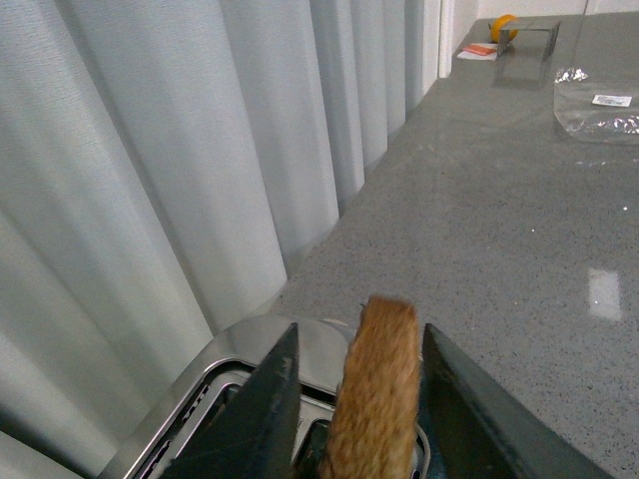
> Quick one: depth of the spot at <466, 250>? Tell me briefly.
The range from the camera to the spot at <466, 250> is 521mm.
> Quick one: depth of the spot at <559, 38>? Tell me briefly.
The range from the camera to the spot at <559, 38> is 1075mm.
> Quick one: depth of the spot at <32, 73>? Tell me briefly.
The range from the camera to the spot at <32, 73> is 226mm.
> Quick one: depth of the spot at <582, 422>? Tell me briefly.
The range from the camera to the spot at <582, 422> is 340mm.
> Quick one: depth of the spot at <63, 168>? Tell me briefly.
The range from the camera to the spot at <63, 168> is 263mm.
